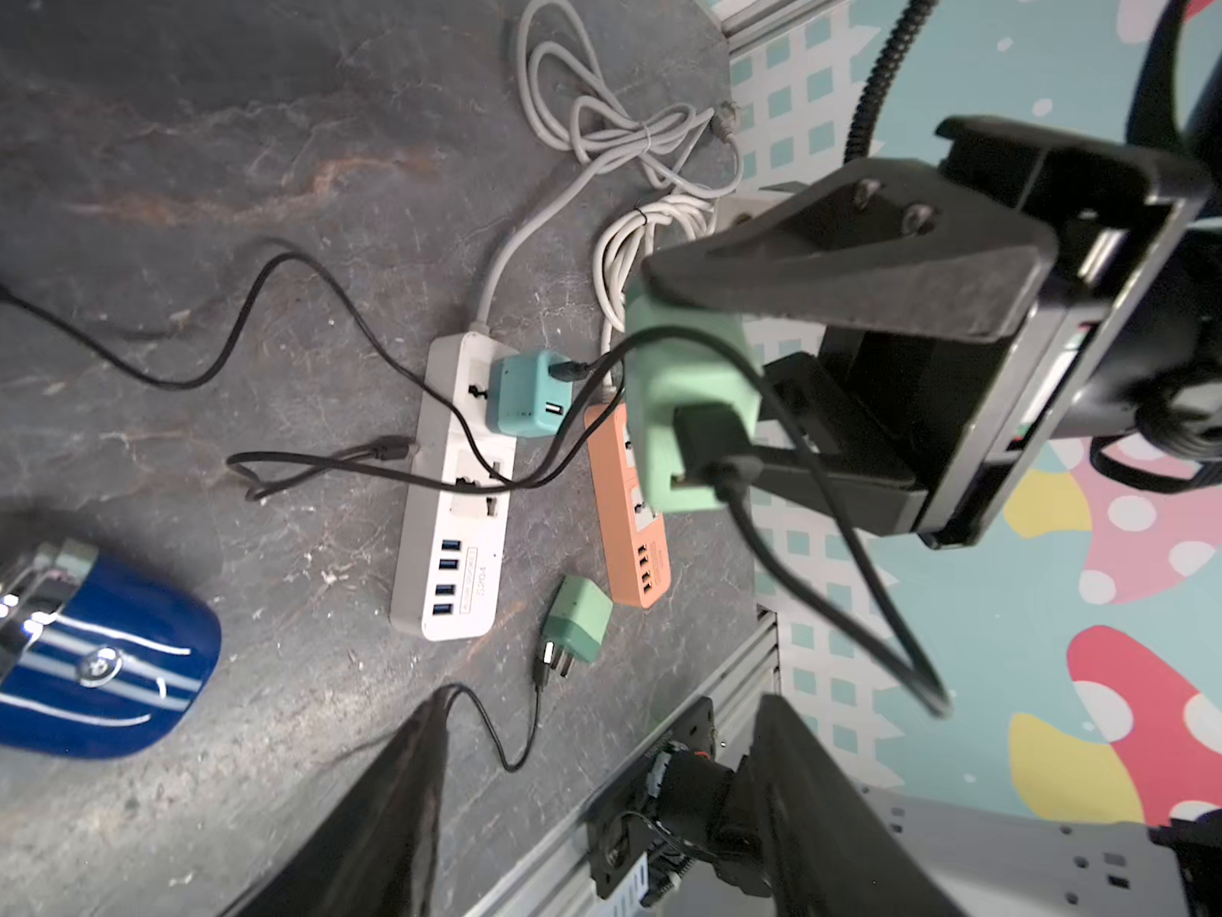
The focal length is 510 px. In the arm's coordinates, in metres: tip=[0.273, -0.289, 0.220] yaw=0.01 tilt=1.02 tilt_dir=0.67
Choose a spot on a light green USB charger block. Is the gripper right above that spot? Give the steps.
Light green USB charger block: at (677, 374)
Where the gripper would land: (227, 597)
Error right in the image ≈ 0.023 m
Error up in the image ≈ 0.067 m
Image right, in the arm's axes = (cos(yaw), sin(yaw)) = (cos(0.01), sin(0.01)) = (1.000, 0.010)
Image up, in the arm's axes = (-sin(yaw), cos(yaw)) = (-0.010, 1.000)
Move = error right × image right + error up × image up = 0.023 × (1.000, 0.010) + 0.067 × (-0.010, 1.000) = (0.022, 0.067) m
New position = tip + move = (0.273, -0.289) + (0.022, 0.067) = (0.295, -0.222) m
Length of the move = √(0.022² + 0.067²) = 0.071 m
Lined up (within 0.02 m)? 0.071 ≥ 0.02, so no
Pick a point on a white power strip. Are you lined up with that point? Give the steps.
White power strip: at (447, 571)
Where the gripper would land: (227, 597)
Error right in the image ≈ 0.089 m
Error up in the image ≈ 0.003 m
Image right, in the arm's axes = (cos(yaw), sin(yaw)) = (cos(0.01), sin(0.01)) = (1.000, 0.010)
Image up, in the arm's axes = (-sin(yaw), cos(yaw)) = (-0.010, 1.000)
Move = error right × image right + error up × image up = 0.089 × (1.000, 0.010) + 0.003 × (-0.010, 1.000) = (0.089, 0.004) m
New position = tip + move = (0.273, -0.289) + (0.089, 0.004) = (0.362, -0.285) m
Length of the move = √(0.089² + 0.004²) = 0.089 m
Lined up (within 0.02 m)? 0.089 ≥ 0.02, so no
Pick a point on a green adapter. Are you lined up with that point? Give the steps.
Green adapter: at (575, 625)
Where the gripper would land: (227, 597)
Error right in the image ≈ 0.200 m
Error up in the image ≈ -0.045 m
Image right, in the arm's axes = (cos(yaw), sin(yaw)) = (cos(0.01), sin(0.01)) = (1.000, 0.010)
Image up, in the arm's axes = (-sin(yaw), cos(yaw)) = (-0.010, 1.000)
Move = error right × image right + error up × image up = 0.200 × (1.000, 0.010) + (-0.045) × (-0.010, 1.000) = (0.200, -0.043) m
New position = tip + move = (0.273, -0.289) + (0.200, -0.043) = (0.473, -0.332) m
Length of the move = √(0.200² + (-0.043)²) = 0.205 m
Lined up (within 0.02 m)? 0.205 ≥ 0.02, so no
